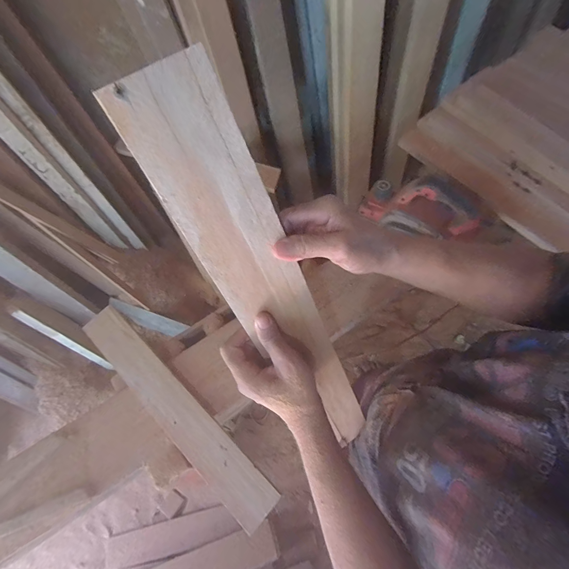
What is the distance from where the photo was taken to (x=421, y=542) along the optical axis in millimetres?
279

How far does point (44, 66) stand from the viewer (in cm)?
72.7

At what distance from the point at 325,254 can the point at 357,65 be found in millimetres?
886

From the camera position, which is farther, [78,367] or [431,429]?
[78,367]

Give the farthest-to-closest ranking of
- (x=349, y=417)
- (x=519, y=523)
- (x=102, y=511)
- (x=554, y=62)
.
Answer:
1. (x=102, y=511)
2. (x=554, y=62)
3. (x=349, y=417)
4. (x=519, y=523)

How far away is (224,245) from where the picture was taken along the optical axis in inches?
11.68

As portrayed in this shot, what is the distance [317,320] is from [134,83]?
0.287m

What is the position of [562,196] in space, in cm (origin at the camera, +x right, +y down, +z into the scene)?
(62.8, -19.8, 69.6)

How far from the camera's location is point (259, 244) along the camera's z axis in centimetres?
30.8

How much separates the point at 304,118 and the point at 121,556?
1801mm

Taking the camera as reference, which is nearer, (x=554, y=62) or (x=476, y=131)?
(x=476, y=131)

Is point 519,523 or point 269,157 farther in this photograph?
point 269,157

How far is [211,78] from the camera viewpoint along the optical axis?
0.232 m

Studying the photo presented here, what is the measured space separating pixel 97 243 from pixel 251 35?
77.9 cm

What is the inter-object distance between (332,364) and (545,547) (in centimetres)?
26.6

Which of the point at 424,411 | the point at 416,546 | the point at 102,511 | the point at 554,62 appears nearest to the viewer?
the point at 416,546

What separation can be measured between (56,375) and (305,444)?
108.1cm

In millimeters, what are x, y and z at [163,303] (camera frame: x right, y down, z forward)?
(-469, 73, 1191)

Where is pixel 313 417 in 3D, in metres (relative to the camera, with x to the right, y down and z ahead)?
(0.033, 0.149, 0.344)

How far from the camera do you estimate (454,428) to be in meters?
0.307

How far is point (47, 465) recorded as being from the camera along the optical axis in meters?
0.613

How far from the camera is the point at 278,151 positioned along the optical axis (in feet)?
3.881

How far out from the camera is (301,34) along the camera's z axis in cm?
103.7
